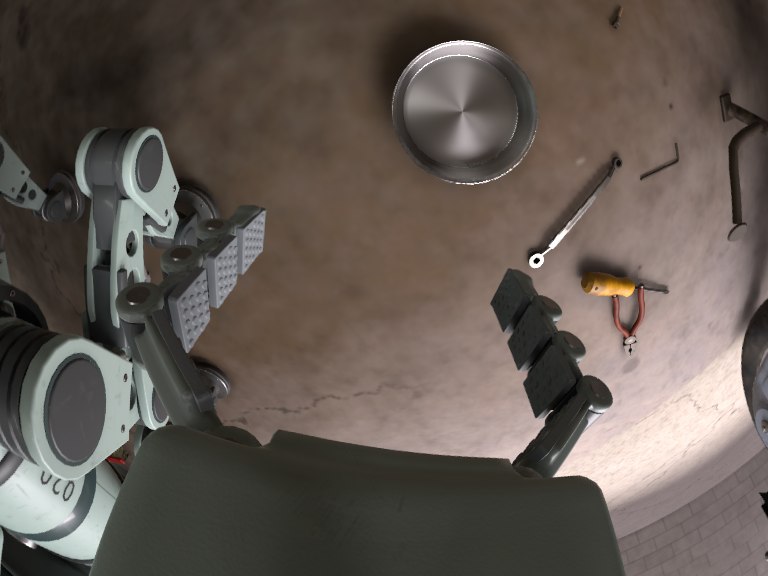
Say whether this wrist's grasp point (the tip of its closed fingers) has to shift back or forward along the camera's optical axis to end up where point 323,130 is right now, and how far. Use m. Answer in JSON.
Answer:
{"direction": "forward", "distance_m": 0.179}

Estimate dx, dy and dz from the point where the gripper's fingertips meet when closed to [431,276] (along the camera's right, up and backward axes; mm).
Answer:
(63, 1, -281)

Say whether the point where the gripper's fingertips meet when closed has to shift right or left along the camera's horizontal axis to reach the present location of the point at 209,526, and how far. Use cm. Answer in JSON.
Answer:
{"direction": "left", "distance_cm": 2.2}

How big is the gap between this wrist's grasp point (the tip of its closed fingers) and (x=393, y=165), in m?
0.237

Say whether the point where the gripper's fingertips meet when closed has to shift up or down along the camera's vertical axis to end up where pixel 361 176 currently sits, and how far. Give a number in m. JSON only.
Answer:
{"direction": "up", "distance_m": 0.114}

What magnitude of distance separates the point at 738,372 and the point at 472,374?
1.095m

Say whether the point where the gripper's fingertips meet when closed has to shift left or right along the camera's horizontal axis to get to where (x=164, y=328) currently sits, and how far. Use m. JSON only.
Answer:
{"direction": "left", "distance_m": 0.055}

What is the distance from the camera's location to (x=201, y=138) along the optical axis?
1.068ft

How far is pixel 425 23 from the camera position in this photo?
0.258m

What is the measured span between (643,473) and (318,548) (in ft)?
5.744

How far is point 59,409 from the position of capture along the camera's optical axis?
102 millimetres

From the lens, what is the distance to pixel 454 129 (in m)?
0.314

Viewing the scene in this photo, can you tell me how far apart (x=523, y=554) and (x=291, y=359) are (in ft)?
1.742

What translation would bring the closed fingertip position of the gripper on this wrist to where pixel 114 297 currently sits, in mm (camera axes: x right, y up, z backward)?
(-221, -22, -51)

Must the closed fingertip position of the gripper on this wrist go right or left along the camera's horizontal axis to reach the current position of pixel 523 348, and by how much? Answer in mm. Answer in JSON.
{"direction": "right", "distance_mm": 56}

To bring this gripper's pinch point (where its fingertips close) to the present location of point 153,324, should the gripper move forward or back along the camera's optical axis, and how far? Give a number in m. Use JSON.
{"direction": "back", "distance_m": 0.082}

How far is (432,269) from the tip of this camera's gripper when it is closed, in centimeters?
28.3

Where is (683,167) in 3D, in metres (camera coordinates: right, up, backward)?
(0.448, 0.180, -0.313)

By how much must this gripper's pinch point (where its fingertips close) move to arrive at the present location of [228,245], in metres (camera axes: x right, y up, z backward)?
(-0.056, 0.001, 0.044)

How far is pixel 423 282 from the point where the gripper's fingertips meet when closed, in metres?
0.292
